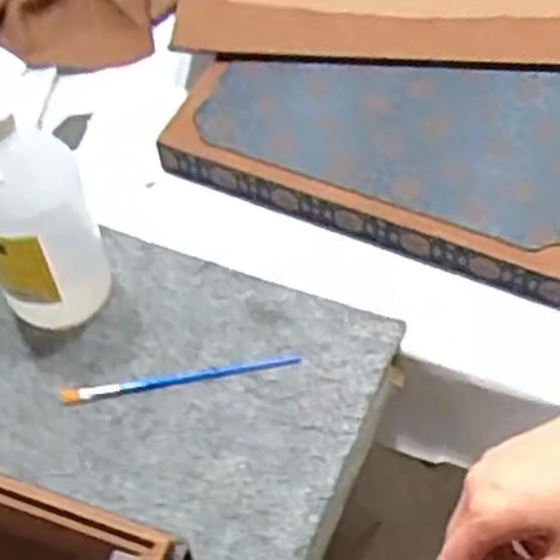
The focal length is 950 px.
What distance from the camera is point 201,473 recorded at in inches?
24.47

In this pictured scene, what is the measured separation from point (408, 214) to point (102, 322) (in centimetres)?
24.2

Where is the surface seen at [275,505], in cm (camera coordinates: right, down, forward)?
(-0.3, 14.6, 60.1)

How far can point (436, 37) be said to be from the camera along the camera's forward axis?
84.3 centimetres

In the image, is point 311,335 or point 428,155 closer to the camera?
point 311,335

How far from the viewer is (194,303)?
0.706 meters

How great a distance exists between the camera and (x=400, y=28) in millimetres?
845

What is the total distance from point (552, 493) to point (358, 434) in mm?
199

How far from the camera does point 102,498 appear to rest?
0.619 m

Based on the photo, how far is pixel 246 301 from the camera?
2.313ft

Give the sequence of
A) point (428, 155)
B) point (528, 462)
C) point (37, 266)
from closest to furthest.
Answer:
point (528, 462) → point (37, 266) → point (428, 155)

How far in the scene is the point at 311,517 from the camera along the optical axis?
0.592 meters

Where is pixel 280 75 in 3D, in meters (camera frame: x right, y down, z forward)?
(0.002, -0.172, 0.824)

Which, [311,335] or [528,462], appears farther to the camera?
[311,335]

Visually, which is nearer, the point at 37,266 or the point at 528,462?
the point at 528,462

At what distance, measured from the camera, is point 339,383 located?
652 millimetres

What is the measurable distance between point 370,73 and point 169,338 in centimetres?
29.4

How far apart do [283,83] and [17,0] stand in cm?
28.3

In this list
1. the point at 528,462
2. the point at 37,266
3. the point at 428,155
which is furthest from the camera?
the point at 428,155

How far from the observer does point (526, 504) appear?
1.457ft

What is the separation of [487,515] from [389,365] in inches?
8.50

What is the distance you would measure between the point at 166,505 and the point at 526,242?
31.9 cm

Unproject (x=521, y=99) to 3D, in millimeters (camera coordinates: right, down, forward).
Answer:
(200, -147, 786)
